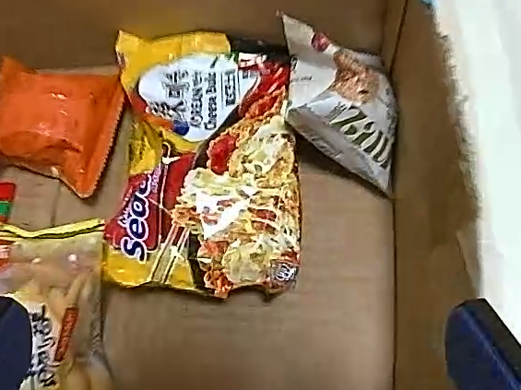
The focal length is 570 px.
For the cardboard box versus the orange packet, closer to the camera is the cardboard box.
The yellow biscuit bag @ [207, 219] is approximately 90 millimeters in width.
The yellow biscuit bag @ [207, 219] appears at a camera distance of 278 millimeters.
